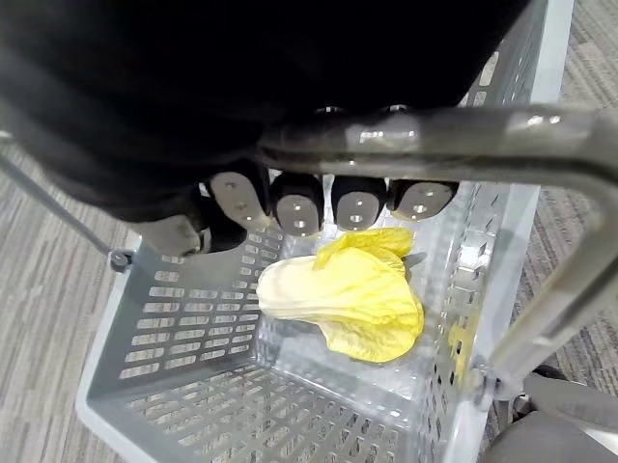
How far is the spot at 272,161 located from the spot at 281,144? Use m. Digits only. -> 0.007
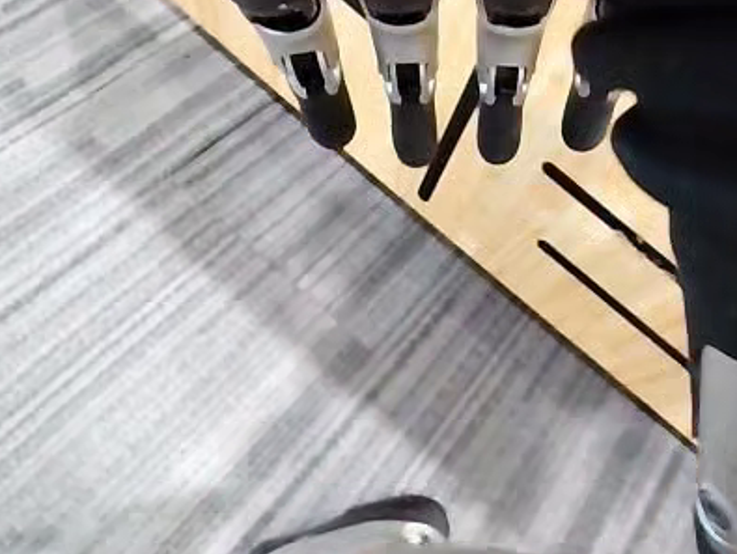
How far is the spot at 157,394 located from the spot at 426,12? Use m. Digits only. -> 0.565
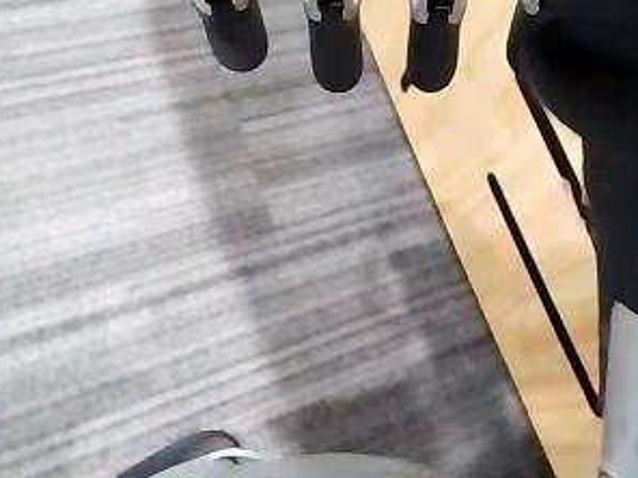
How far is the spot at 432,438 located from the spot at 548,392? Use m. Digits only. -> 0.147
